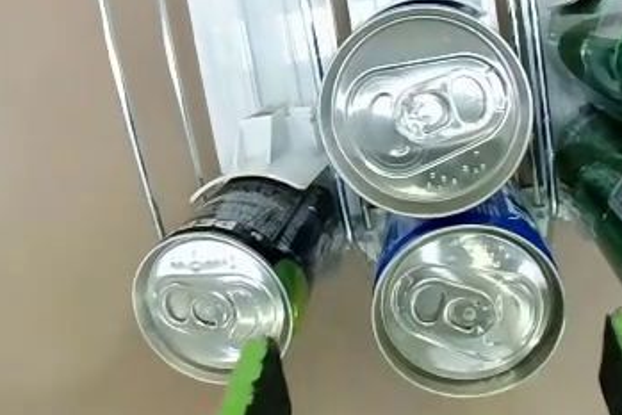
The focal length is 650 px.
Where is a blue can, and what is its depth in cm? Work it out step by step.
Position in the image: (467, 314)
Edges: (373, 321), (559, 276)
Size in pixels = sqrt((559 - 373)**2 + (321 - 276)**2) = 191 px
Real size ~ 5.0 cm
Distance = focal length * real size / size in pixels = 650 * 5.0 / 191 = 17.0 cm
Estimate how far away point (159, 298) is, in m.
0.188
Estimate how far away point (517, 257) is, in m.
0.160
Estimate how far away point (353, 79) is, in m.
0.150
